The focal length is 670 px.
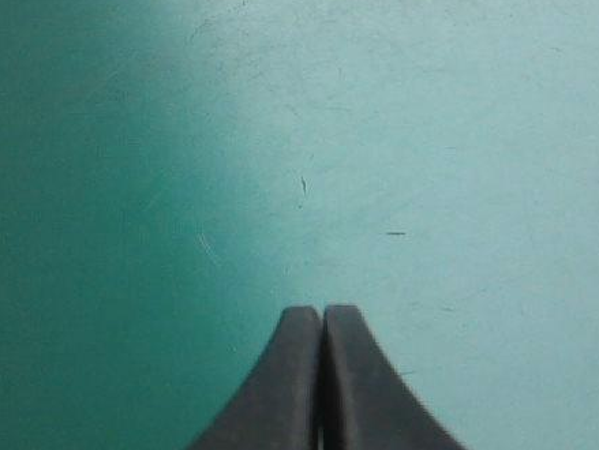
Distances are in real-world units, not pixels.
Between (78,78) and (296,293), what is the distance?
0.572 feet

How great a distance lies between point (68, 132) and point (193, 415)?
0.528 ft

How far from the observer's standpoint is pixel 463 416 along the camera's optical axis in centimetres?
27.0

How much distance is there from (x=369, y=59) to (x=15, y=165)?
188 millimetres

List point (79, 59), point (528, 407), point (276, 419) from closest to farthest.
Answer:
point (276, 419) < point (528, 407) < point (79, 59)

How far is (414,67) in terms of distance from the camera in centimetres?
34.5

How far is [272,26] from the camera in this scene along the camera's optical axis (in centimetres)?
36.7

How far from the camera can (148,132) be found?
34.5 centimetres

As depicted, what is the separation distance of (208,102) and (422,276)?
144 mm

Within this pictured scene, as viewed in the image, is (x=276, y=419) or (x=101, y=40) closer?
(x=276, y=419)

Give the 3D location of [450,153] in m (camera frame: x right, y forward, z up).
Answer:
(0.073, 0.320, 0.034)

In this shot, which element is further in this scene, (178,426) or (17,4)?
(17,4)

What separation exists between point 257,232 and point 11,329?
11.5 centimetres

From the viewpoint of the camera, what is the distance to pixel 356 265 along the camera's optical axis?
0.988 ft

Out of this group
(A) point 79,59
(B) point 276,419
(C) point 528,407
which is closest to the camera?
(B) point 276,419

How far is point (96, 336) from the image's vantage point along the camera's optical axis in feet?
0.988

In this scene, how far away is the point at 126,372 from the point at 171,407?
2.5cm

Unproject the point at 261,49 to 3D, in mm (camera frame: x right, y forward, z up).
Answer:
(-21, 361, 95)

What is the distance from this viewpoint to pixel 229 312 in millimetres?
299

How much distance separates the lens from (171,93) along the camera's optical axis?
35.5 cm

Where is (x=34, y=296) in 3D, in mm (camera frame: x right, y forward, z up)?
(-119, 313, -32)

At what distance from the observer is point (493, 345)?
28.0cm

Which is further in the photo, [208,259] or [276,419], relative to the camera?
[208,259]
